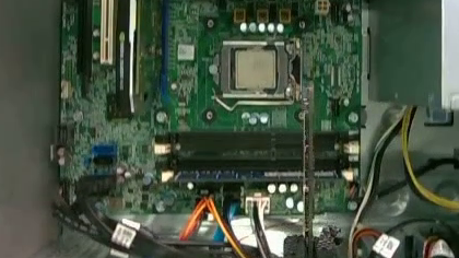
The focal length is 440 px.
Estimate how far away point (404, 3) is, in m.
0.280
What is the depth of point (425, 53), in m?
0.244
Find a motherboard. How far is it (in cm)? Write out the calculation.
Pixel: (198, 35)
Edges: (61, 47), (361, 58)
Apparent size = √((361 − 61)² + (58 − 47)²) = 300 px
Actual size ≈ 24.4 cm
Depth = focal length × actual size ÷ apparent size = 440 × 24.4 ÷ 300 = 35.8 cm
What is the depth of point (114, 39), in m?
0.335
